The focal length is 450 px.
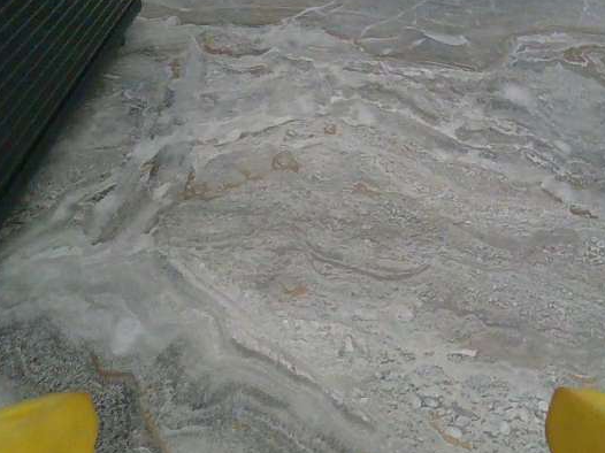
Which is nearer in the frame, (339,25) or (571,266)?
(571,266)

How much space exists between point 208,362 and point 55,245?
0.093 metres

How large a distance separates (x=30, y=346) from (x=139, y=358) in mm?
43

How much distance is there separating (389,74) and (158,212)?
16.1 centimetres

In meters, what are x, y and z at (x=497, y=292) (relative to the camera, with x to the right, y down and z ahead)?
(0.076, 0.026, 0.174)

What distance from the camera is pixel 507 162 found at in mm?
221

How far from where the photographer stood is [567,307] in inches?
6.63

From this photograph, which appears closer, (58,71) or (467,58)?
(58,71)

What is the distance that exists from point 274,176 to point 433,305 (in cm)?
9.7

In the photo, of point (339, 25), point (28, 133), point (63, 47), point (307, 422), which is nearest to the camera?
point (307, 422)

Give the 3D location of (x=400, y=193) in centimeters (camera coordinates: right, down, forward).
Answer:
(4.6, -1.5, 21.1)

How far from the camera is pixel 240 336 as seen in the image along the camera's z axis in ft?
0.547

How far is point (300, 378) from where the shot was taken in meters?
0.155

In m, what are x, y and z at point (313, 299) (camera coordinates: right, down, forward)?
(0.004, 0.029, 0.176)

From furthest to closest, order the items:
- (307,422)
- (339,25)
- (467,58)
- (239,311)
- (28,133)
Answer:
1. (339,25)
2. (467,58)
3. (28,133)
4. (239,311)
5. (307,422)

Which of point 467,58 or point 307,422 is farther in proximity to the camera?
point 467,58

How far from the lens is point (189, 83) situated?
27.7 cm

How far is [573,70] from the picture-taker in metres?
0.271

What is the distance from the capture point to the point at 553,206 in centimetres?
20.2

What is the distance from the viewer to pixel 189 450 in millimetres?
141

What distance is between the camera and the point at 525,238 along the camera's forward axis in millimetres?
191
